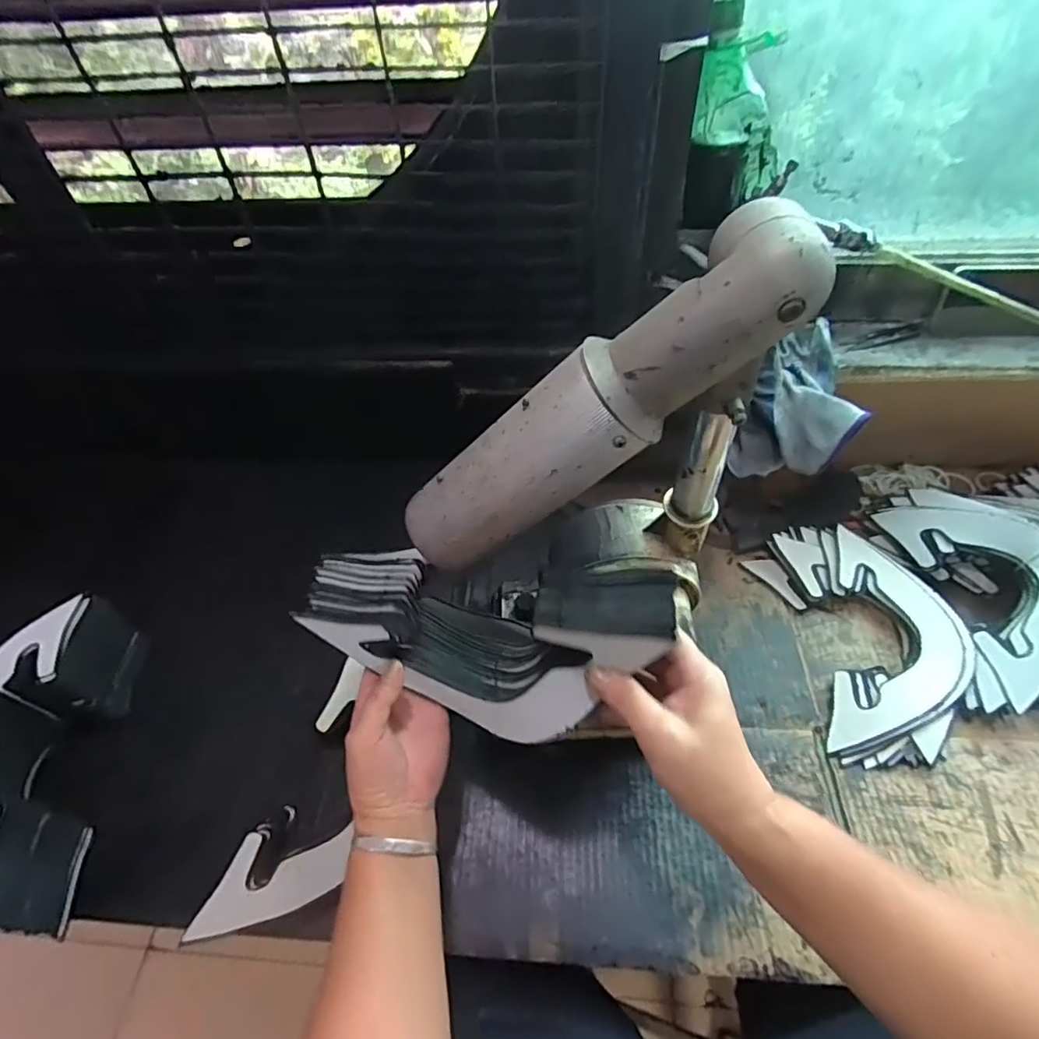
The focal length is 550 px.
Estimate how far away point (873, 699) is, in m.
0.58
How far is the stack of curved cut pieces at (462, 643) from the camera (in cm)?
38.8
